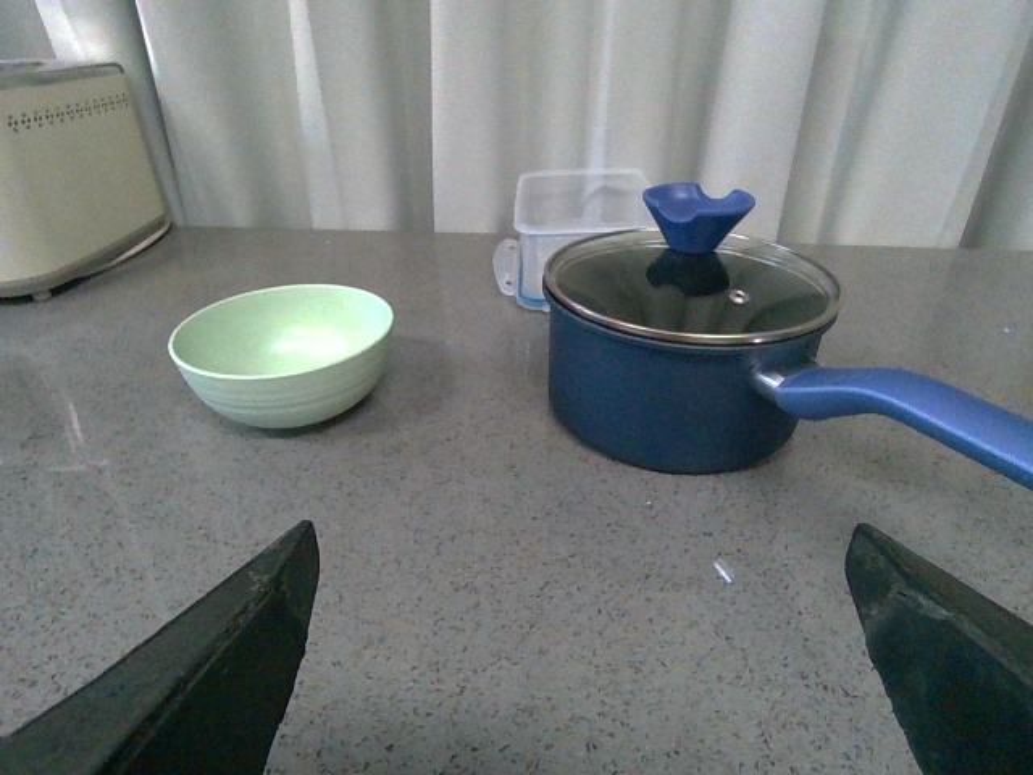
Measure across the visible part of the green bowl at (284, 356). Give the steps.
True size ≈ 12.5 cm
Edges: (170, 356), (388, 356)
Apparent size = 388 − 170 = 218 px
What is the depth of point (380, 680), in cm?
25.2
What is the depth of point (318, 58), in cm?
65.3
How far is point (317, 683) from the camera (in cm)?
25.1
